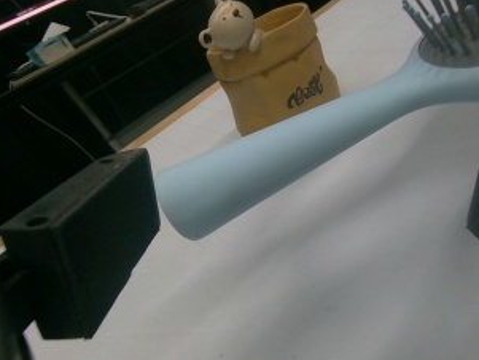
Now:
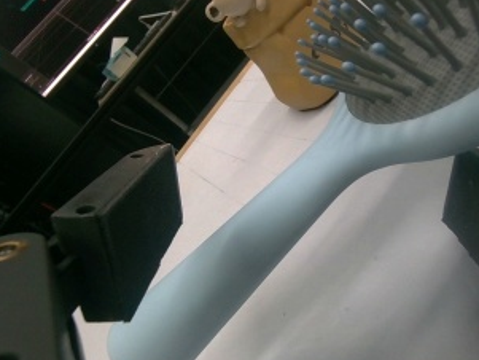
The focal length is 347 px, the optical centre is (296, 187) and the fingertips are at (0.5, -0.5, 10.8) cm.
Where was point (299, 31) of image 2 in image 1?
[282, 79]
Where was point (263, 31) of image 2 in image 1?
[248, 69]
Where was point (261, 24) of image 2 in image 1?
[248, 63]
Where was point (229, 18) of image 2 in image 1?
[218, 48]
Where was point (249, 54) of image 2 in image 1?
[222, 86]
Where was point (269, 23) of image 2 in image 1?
[256, 64]
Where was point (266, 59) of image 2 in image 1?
[241, 96]
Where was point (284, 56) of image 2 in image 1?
[260, 97]
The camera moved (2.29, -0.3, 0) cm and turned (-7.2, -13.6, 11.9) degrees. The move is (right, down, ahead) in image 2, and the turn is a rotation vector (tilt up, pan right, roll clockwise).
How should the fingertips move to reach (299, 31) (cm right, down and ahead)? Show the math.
Match in image 1: (282, 79)
Lens distortion: small
Without the rotation = (282, 79) rotated by (7.2, 13.6, -11.9) degrees = (338, 24)
Disparity in x = 338 - 299 = 39 px
Pixels from centre = 338 - 296 = 42 px
Depth = (focal length * move right - pixels from centre * move ahead) / disparity = (347 * 2.29 - 42 * 0) / 39 = (794.63 - 0) / 39 = 794.63 / 39 = 20.4 cm
Right of the camera = (x - centre x) * depth / focal length = (299 - 296) * 20.4 / 347 = 0.2 cm
Down from the camera = (y - centre y) * depth / focal length = (31 - 187) * 20.4 / 347 = -9.2 cm
From the fingertips = (right, down, depth) - fingertips = (0.2, -9.2, 20.4) - (0.5, -0.5, 10.8) = (-0.3, -8.7, 9.6) cm
Would closing now pinch that exact spot? no
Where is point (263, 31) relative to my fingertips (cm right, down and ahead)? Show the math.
Match in image 1: (248, 69)
Lens distortion: small
Without the rotation = (248, 69) rotated by (7.2, 13.6, -11.9) degrees = (301, 25)
Disparity in x = 301 - 263 = 38 px
Pixels from centre = 301 - 296 = 5 px
Depth = (focal length * move right - pixels from centre * move ahead) / disparity = (347 * 2.29 - 5 * 0) / 38 = (794.63 - 0) / 38 = 794.63 / 38 = 20.9 cm
Right of the camera = (x - centre x) * depth / focal length = (263 - 296) * 20.9 / 347 = -2.0 cm
Down from the camera = (y - centre y) * depth / focal length = (31 - 187) * 20.9 / 347 = -9.4 cm
From the fingertips = (right, down, depth) - fingertips = (-2.0, -9.4, 20.9) - (0.5, -0.5, 10.8) = (-2.5, -8.9, 10.1) cm
Would closing now pinch that exact spot? no
